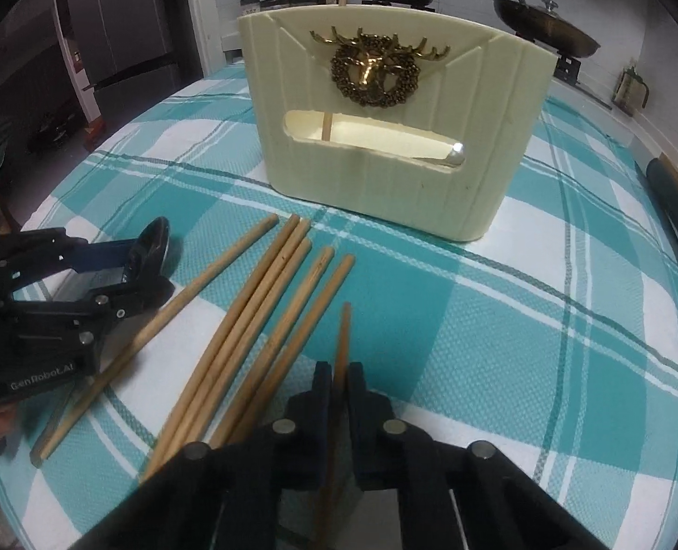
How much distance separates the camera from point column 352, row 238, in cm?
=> 16.8 cm
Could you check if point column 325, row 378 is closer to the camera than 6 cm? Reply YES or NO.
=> NO
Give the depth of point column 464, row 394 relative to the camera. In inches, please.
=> 4.6 in
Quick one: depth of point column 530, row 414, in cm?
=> 10.6 cm
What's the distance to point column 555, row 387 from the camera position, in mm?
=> 112 mm
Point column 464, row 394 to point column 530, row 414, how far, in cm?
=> 4.0 cm
